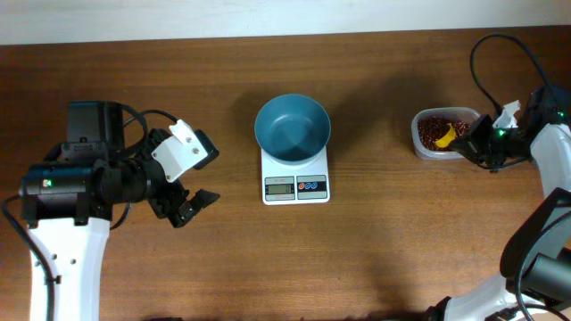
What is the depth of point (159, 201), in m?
0.57
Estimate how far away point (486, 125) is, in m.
0.77
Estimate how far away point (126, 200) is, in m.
0.52
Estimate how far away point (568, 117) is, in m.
0.61
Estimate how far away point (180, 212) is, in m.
0.58
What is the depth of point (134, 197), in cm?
52.3
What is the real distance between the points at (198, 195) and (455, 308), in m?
0.45
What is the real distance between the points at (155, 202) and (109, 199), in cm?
14.5
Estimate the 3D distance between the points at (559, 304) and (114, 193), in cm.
52.9
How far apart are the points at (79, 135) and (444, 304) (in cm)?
62.2
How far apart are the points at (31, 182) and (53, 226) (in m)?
0.05
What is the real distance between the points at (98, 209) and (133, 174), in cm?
10.1
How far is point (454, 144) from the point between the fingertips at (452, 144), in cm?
1.8
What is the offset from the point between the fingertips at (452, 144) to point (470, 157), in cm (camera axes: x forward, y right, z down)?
-6.9, 0.7, 2.7
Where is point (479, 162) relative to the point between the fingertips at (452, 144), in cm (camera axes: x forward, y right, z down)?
-7.5, 2.2, 3.8
